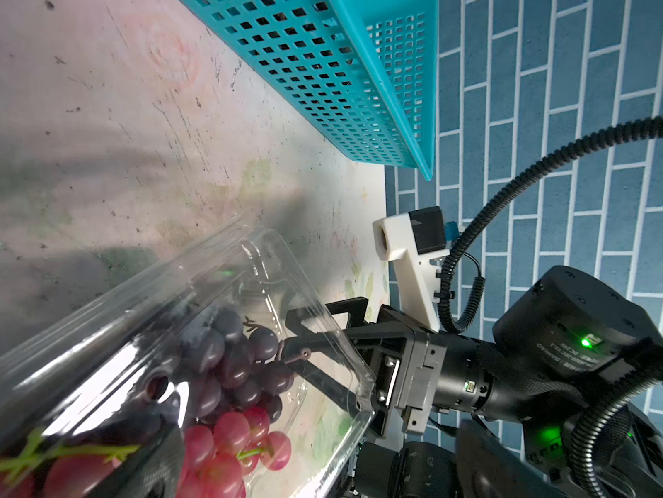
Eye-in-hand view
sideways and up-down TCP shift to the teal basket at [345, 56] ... right: 1.6 cm, up: 11.9 cm
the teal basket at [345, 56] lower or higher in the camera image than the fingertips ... higher
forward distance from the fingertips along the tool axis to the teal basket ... 14.8 cm
